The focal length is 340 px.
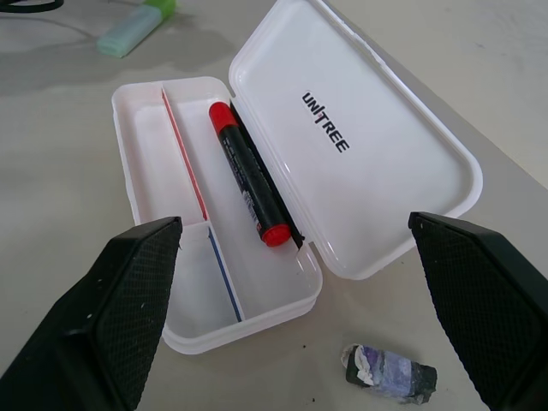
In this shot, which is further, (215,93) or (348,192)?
(215,93)

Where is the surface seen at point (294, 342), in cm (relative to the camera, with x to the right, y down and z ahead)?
(1.1, 6.8, 16.7)

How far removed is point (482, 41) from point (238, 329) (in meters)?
0.497

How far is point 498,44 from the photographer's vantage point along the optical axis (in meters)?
0.441

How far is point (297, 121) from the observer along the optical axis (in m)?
0.208

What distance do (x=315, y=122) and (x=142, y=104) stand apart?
140 mm

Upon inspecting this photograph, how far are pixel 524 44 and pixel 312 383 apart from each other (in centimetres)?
53.0

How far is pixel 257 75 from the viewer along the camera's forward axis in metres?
0.240

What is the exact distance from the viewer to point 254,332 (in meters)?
0.165

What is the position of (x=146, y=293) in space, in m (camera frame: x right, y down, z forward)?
(-0.027, 0.019, 0.074)

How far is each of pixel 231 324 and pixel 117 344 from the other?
112 mm

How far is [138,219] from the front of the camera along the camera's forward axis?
0.184 meters

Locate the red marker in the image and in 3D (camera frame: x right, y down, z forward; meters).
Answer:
(247,183), at (-0.014, -0.013, 0.200)

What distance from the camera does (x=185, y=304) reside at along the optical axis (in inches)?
6.65

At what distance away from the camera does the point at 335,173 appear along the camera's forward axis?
0.183 m

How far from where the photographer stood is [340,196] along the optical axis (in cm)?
17.8

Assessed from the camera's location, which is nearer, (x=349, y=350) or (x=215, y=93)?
(x=349, y=350)

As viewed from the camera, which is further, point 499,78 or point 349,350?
point 499,78
